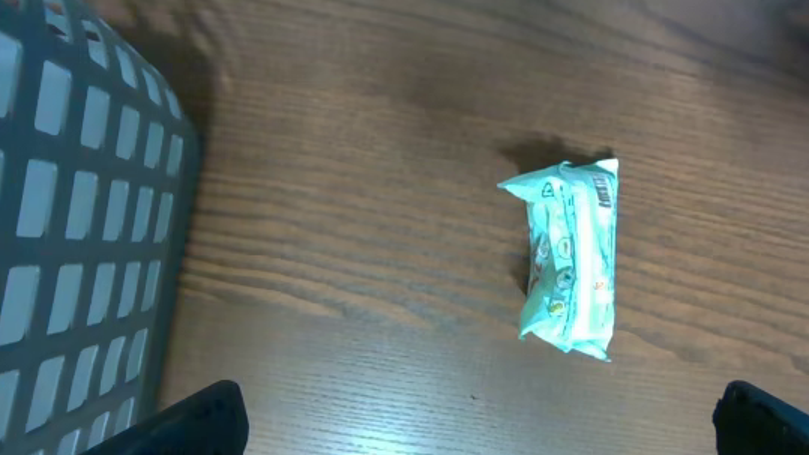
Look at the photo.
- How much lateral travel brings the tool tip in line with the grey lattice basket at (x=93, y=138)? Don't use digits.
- Left by one hundred forty-eight millimetres.
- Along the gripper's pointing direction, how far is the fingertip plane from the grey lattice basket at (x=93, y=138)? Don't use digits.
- One hundred fifteen millimetres.
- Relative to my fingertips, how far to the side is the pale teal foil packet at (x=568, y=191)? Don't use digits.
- Right by fifty-four millimetres.
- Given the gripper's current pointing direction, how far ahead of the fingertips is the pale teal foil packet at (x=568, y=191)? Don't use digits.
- One hundred ninety-six millimetres.
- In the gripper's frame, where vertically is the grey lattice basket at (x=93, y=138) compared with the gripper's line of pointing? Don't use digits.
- Up by twenty-four millimetres.
